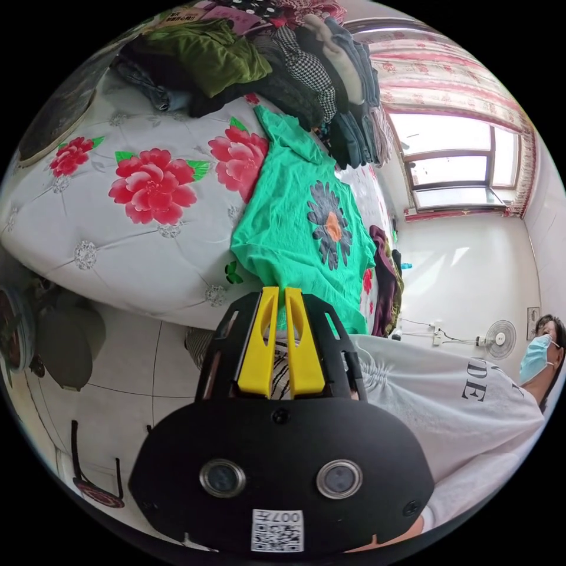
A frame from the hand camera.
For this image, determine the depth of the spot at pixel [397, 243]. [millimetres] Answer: That's 2318 millimetres.
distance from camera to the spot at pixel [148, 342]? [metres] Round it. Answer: It's roughly 0.73 metres from the lens.
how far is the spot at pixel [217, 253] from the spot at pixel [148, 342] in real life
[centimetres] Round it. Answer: Close to 91 centimetres.
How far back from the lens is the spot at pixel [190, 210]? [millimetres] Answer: That's 214 millimetres.
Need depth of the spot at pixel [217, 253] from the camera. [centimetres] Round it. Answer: Close to 25 centimetres.
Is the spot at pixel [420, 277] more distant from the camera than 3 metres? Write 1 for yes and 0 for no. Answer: 0
